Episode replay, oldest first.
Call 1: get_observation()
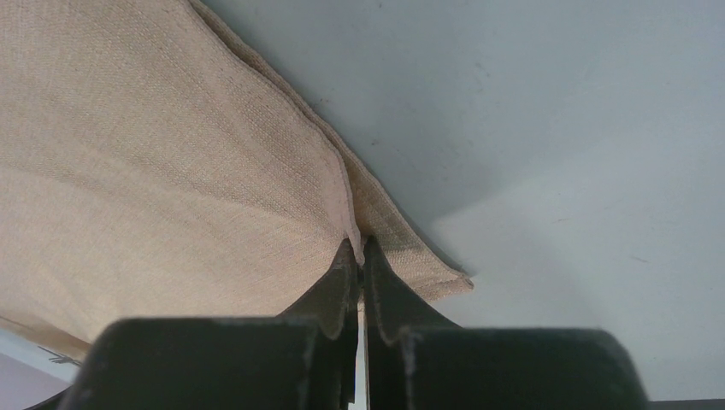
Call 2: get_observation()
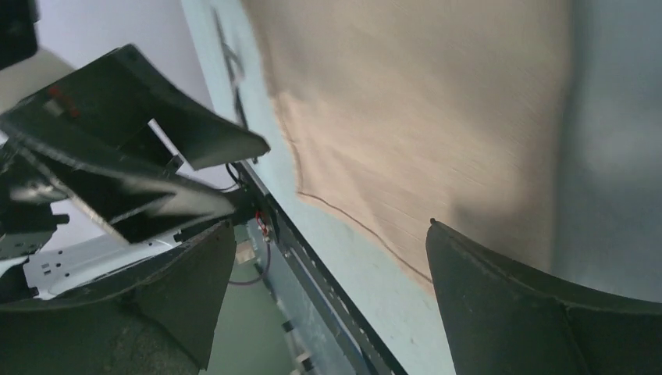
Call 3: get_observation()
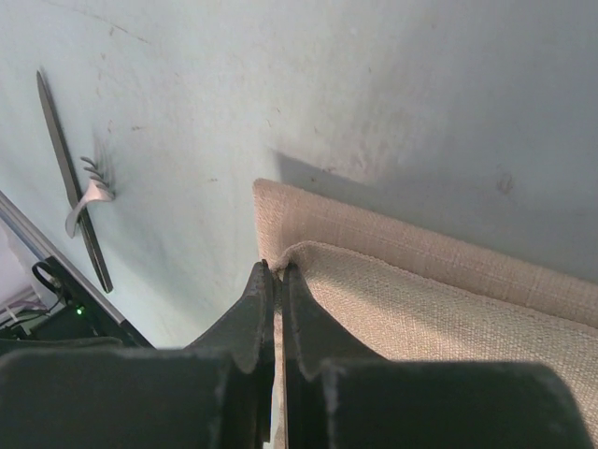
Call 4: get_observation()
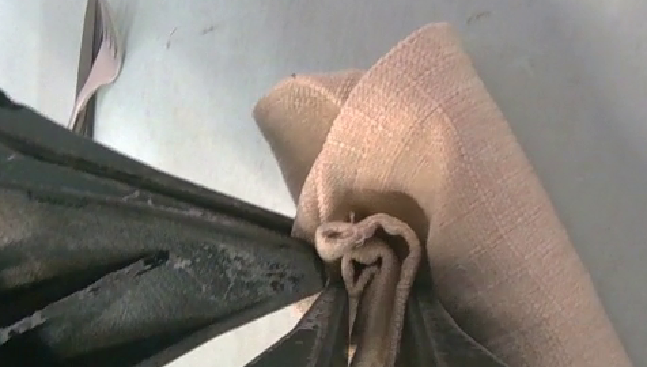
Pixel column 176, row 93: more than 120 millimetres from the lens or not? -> yep
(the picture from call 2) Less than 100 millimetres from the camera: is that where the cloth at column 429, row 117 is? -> nope
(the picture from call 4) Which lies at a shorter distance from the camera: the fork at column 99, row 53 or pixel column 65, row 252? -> pixel column 65, row 252
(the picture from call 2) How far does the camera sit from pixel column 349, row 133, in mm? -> 218 millimetres
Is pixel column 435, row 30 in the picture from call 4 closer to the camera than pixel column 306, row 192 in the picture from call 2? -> yep
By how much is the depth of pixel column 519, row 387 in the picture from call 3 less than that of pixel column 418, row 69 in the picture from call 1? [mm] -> 62 millimetres
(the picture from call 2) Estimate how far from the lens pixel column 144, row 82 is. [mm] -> 233 millimetres
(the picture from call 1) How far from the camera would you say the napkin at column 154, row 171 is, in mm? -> 156 millimetres
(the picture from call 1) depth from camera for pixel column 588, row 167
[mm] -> 101 millimetres
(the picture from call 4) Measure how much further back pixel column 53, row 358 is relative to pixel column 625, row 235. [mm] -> 23 millimetres
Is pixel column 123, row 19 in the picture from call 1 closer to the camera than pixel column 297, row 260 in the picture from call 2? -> yep
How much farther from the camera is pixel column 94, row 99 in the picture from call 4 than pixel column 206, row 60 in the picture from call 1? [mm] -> 215 millimetres
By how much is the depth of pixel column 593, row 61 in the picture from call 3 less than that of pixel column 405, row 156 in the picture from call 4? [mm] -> 40 millimetres
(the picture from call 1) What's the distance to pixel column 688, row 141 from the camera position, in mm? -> 89 millimetres
